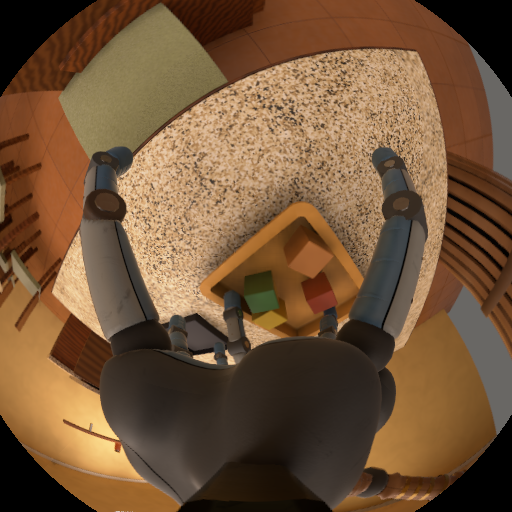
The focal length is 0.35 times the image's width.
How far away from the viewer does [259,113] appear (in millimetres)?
141

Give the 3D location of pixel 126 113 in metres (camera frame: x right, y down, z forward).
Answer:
(-0.362, -0.398, 0.301)

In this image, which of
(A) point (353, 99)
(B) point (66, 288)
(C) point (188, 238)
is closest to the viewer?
(A) point (353, 99)

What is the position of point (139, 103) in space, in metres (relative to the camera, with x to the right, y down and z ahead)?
(-0.315, -0.412, 0.292)

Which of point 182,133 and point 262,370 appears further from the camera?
point 182,133

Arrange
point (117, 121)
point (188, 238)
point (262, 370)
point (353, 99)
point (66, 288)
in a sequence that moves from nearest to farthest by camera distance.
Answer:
point (262, 370), point (353, 99), point (188, 238), point (66, 288), point (117, 121)

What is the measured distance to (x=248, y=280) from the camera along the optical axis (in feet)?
0.81

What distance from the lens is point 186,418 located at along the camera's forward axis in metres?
0.03

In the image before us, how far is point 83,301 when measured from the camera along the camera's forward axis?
31.2 cm

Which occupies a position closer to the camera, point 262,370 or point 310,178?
point 262,370

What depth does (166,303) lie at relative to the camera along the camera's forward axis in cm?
30.0

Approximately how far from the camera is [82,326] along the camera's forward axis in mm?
1338

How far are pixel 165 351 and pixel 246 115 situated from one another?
0.20 metres

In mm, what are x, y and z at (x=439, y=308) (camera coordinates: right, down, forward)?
(3293, 942, 1955)

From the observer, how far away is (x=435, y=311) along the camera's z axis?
198.6cm

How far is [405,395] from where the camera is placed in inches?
59.58

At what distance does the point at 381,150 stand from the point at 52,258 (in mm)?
2558

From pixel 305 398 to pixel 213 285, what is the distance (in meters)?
0.22

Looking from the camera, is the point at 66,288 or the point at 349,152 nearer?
the point at 349,152

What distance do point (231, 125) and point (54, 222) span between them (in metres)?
1.93

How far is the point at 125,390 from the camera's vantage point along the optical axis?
27mm

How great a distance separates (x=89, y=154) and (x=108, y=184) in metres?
0.62

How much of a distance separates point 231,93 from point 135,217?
0.620ft
